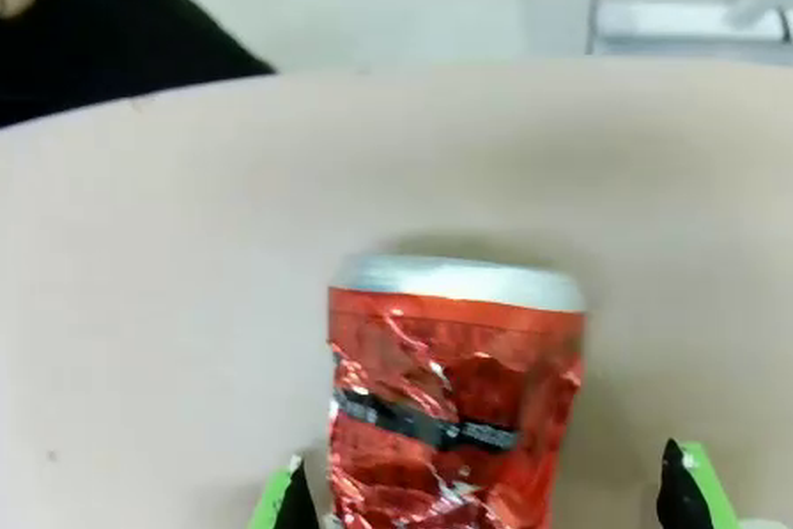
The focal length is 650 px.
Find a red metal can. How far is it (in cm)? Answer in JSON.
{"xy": [457, 352], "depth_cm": 11.1}
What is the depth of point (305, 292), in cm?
15.5
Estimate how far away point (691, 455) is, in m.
0.128
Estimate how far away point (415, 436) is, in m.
0.115
